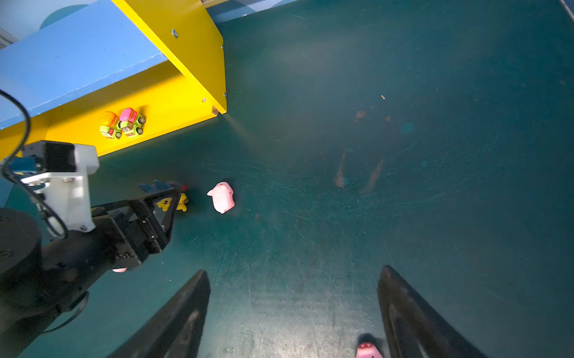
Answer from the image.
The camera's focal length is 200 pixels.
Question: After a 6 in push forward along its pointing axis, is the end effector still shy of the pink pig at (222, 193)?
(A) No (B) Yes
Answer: (B)

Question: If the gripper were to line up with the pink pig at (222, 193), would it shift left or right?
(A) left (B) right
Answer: (A)

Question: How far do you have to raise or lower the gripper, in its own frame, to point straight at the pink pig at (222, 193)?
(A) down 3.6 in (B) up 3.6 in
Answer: (A)

